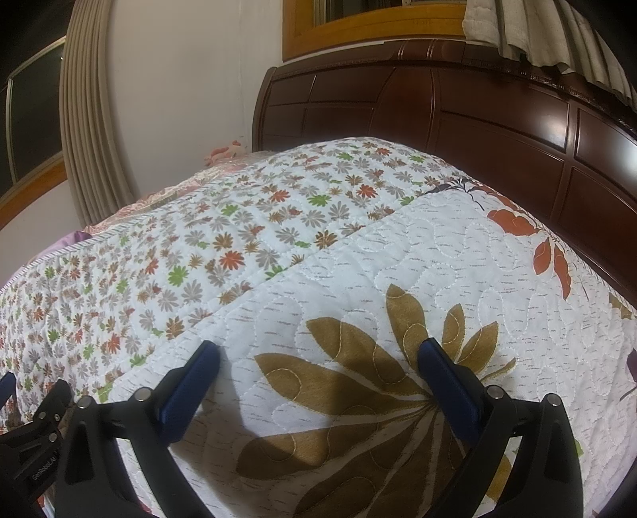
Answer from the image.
Is the point at (166, 105) less than 60 cm away from where the picture was taken?
Nope.
What depth would a depth sensor at the camera report for the point at (451, 112) (cm)? Use a full sentence.
The distance from the camera to the point at (451, 112) is 44 cm.
which one closer to camera, the point at (149, 161) or the point at (427, 420)? Use a full sentence.
For the point at (149, 161) versus the point at (427, 420), closer to the camera is the point at (427, 420).
Could you estimate how far the point at (341, 83) is from the camera (cm)? Use a full sentence.
The point at (341, 83) appears at a camera distance of 67 cm.
From where the camera stands, is the point at (254, 158) or the point at (201, 76) closer? Use a full sentence.
Between the point at (254, 158) and the point at (201, 76), the lens is nearest to the point at (254, 158).
What's the 3D distance the point at (149, 161) to the point at (427, 420) (cm)? Use a full sentence.
The straight-line distance between the point at (149, 161) and the point at (427, 420) is 183 cm.
